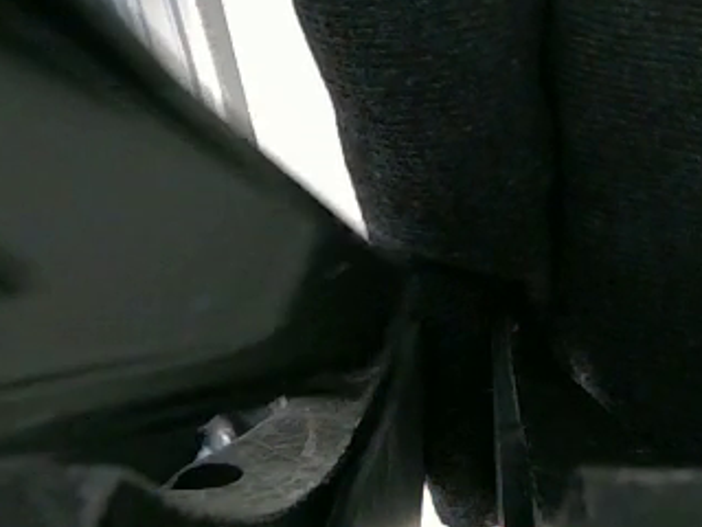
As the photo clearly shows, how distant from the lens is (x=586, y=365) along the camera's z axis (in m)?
0.140

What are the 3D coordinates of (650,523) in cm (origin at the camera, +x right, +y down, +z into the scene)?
(1.2, 1.1, 3.4)

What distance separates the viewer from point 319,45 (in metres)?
0.113

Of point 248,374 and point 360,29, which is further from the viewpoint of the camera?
point 360,29

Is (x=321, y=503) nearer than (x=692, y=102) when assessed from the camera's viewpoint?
Yes

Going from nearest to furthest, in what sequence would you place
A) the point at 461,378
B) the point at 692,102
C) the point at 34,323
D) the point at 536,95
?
the point at 34,323 < the point at 692,102 < the point at 536,95 < the point at 461,378

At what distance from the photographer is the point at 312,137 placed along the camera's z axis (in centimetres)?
21.1

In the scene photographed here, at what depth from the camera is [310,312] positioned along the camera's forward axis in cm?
7.6

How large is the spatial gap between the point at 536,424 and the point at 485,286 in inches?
1.85

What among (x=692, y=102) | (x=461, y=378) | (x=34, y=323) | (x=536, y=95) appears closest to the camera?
(x=34, y=323)

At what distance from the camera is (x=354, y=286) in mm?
81

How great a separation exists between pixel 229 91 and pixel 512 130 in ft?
0.464

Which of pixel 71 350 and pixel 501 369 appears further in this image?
pixel 501 369

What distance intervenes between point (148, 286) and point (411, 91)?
0.055 metres

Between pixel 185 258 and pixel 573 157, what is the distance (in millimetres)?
68

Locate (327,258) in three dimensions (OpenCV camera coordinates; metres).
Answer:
(-0.002, -0.001, 0.078)

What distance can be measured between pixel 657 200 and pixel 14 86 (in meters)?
0.077

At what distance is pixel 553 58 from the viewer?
11.1 cm

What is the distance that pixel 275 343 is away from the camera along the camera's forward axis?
7.2 cm

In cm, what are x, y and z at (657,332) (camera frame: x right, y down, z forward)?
(4.5, 1.0, 12.2)

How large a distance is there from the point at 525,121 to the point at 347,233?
0.156ft

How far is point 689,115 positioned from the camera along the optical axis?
0.317 ft

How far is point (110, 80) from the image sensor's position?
7.1cm
